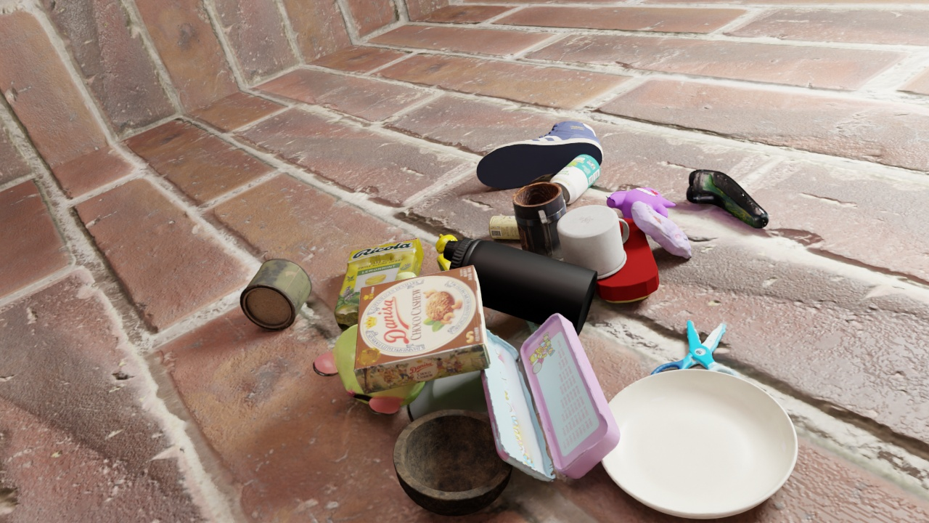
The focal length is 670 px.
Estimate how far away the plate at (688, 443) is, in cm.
64.8
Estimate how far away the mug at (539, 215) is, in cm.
98.5
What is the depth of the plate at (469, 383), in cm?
81.2
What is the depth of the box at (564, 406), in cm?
71.3
